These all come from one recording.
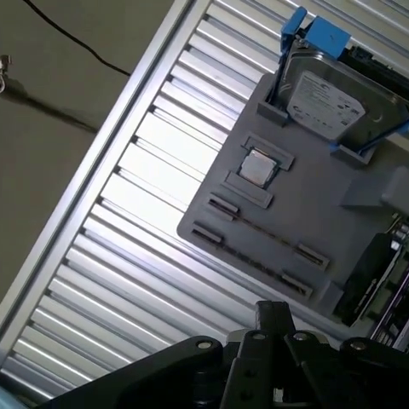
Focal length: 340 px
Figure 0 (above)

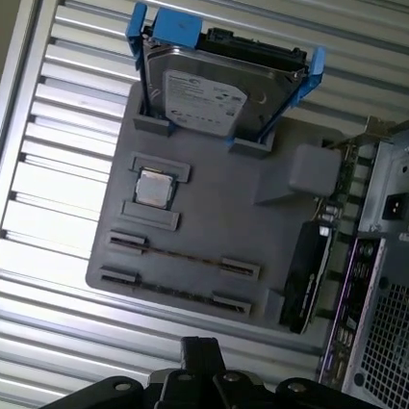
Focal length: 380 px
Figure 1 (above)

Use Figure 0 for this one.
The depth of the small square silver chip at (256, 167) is 36.0 cm.
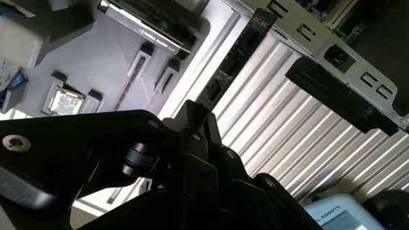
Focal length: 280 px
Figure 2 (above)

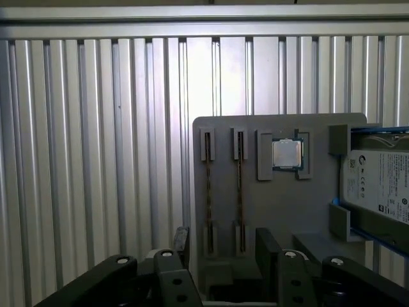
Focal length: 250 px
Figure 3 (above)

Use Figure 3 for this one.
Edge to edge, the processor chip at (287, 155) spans 3.2 cm.
